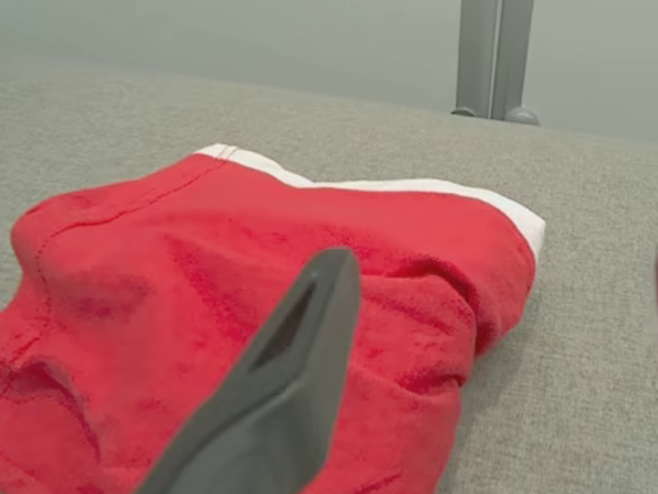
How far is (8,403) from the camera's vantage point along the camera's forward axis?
0.260 metres

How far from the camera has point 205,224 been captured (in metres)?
0.257

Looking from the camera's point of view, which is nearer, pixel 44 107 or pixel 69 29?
pixel 44 107

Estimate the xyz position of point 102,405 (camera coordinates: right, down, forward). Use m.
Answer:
(-0.062, 0.044, 0.229)

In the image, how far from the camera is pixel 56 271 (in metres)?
0.252

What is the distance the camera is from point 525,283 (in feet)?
0.879

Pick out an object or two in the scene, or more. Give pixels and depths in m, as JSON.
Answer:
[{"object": "red garment", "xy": [193, 318], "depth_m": 0.236}]

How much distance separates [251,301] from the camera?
9.16 inches

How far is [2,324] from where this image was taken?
0.872 feet

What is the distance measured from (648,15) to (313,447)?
2.371 feet

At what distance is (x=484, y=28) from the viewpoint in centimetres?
74.9

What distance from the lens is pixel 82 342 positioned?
25.0 cm

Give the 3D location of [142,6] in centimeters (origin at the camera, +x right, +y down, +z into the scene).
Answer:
(-20.0, -26.3, 85.9)

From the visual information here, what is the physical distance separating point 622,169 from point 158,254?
0.274 m

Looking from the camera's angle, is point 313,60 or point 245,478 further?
point 313,60

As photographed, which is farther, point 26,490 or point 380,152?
point 380,152

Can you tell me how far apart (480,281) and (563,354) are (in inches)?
2.50

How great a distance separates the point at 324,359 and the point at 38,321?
192 mm
